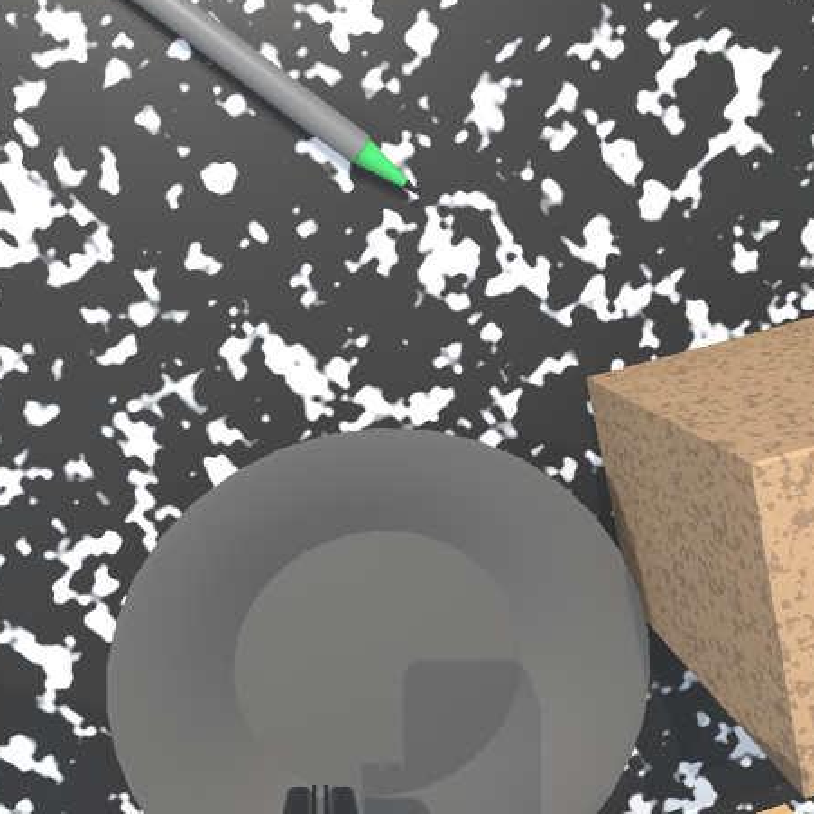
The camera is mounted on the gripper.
Relative to the jaws, the side-to-side position of the pen is nineteen millimetres to the left.
The forward offset of the pen from the gripper's fingertips along the tool axis is ninety-five millimetres.
Looking through the camera, the box at (x=786, y=533) is about one hundred fifty-one millimetres away.
Counting only the direction the gripper points, point (x=589, y=407) is ahead of the jaw tips by one hundred six millimetres.
The TCP must translate sideways to align with the box at (x=786, y=533), by eighty-seven millimetres to the right.
For the fingertips to be even with point (x=758, y=555), the arm must advance twenty-four millimetres.
